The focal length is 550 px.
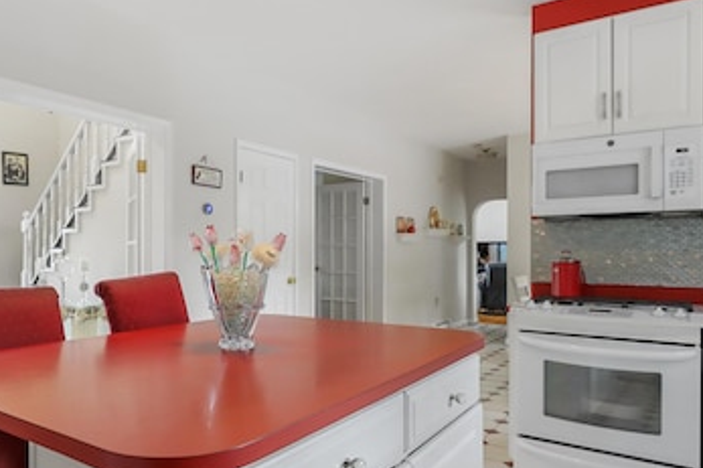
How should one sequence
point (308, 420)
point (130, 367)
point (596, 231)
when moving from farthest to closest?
1. point (596, 231)
2. point (130, 367)
3. point (308, 420)

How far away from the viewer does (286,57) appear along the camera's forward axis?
4138 millimetres

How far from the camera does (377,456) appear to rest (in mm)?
1154

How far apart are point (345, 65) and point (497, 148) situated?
4.04 meters

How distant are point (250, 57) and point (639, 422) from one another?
131 inches

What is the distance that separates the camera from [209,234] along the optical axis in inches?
59.3

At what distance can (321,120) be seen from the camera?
517 cm

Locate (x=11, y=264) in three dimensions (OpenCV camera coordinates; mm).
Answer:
(-4074, 363, 6069)

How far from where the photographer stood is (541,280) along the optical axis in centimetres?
336

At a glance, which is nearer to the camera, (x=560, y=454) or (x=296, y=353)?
(x=296, y=353)

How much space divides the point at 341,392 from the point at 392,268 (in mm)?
5432

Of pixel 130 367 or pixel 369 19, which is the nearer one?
pixel 130 367

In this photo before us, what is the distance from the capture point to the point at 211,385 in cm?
109

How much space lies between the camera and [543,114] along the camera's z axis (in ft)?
10.3

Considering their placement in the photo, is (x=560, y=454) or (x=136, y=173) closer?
(x=560, y=454)

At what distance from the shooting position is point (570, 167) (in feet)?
9.97

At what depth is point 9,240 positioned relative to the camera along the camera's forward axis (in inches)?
239

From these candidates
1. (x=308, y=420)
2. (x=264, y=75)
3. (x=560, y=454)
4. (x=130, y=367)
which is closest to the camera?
(x=308, y=420)

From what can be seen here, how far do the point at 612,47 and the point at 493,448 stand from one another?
2.26 metres

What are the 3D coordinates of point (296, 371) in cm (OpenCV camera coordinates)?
(-13, 32, 124)

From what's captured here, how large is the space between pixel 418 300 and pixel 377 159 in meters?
2.02

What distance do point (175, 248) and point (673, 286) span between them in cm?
286

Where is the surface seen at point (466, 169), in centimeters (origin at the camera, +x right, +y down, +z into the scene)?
(172, -98, 895)
